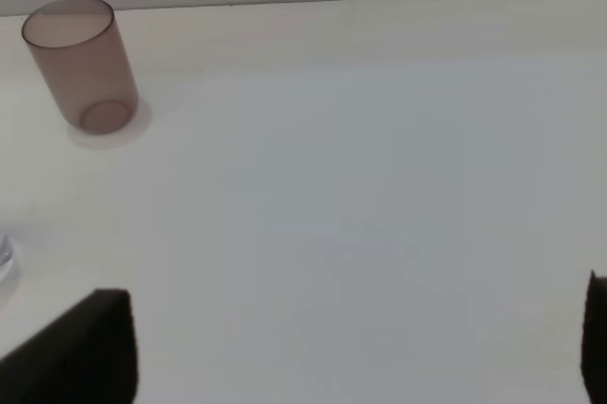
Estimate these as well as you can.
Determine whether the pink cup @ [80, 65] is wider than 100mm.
No
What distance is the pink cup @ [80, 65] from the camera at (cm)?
50.3cm
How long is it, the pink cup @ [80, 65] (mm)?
116mm
